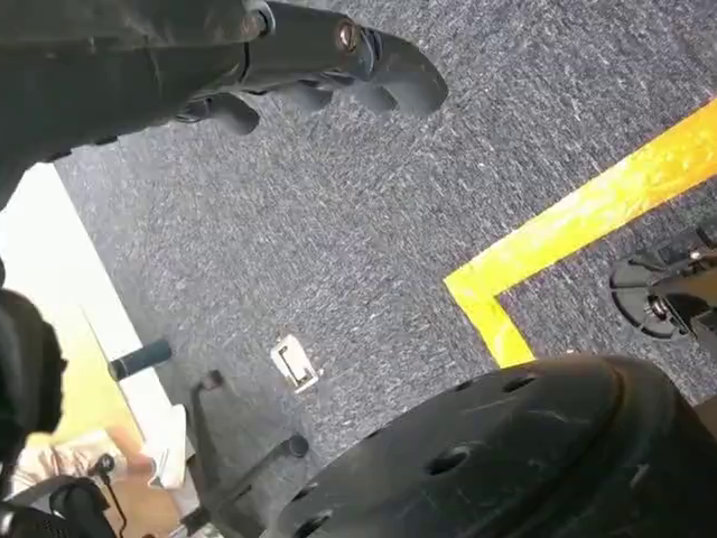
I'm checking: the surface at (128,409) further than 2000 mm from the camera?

nope

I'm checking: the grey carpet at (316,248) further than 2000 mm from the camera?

nope

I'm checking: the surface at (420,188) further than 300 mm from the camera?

yep

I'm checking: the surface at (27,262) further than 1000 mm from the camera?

yep

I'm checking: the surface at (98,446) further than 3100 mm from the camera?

nope

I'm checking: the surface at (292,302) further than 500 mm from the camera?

yep

